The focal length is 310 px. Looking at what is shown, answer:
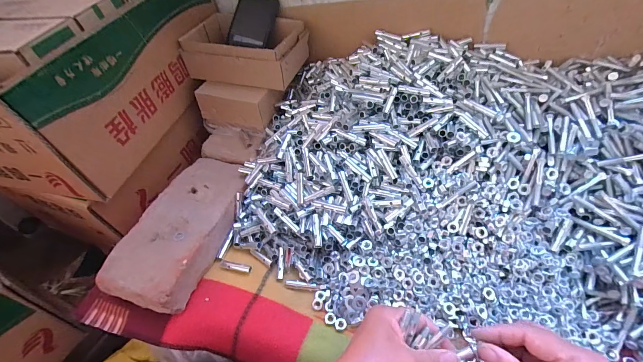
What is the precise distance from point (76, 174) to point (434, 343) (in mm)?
443

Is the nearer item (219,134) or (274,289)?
(274,289)

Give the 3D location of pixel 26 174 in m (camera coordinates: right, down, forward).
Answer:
(-0.394, -0.009, 0.416)

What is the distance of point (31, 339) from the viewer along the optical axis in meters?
0.441

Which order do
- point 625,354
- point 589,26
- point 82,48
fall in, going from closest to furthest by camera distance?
point 625,354
point 82,48
point 589,26

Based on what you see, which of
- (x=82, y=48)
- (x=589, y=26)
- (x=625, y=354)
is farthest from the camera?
(x=589, y=26)

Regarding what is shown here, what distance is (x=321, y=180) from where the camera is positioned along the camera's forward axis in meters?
0.435

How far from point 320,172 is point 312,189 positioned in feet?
0.086

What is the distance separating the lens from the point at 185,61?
524mm

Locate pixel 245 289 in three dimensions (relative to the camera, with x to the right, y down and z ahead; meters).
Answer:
(-0.099, 0.142, 0.406)

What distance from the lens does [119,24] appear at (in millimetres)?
405

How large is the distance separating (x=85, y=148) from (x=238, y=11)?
13.64 inches

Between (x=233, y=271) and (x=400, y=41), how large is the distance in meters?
0.435

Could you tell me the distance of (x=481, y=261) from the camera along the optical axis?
365mm

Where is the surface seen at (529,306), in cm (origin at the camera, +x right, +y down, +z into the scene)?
(22.7, 13.7, 33.7)

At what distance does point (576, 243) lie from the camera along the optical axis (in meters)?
0.335

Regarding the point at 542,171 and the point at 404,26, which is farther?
the point at 404,26

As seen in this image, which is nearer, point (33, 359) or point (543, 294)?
point (543, 294)

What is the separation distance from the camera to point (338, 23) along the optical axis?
1.727ft

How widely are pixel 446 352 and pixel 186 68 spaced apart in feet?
1.804

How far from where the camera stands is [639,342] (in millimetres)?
306

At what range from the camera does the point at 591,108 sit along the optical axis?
0.375 m

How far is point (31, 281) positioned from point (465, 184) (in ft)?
3.421
